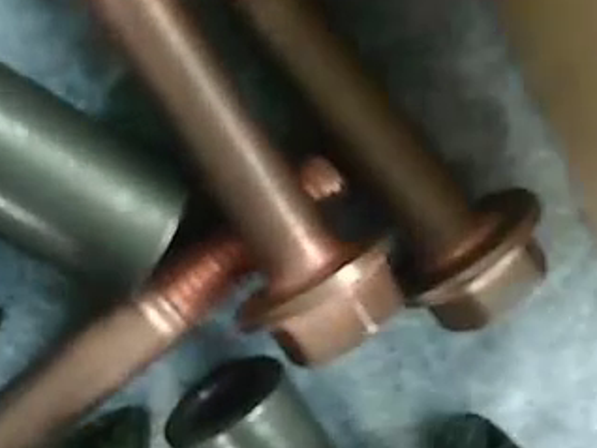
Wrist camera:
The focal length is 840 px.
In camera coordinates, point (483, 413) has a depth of 12 cm.
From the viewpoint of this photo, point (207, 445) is 10 cm away.
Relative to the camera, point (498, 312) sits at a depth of 10 cm.
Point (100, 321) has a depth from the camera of 10 cm.
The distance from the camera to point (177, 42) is 9 cm.
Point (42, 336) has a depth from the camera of 11 cm.
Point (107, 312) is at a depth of 10 cm.
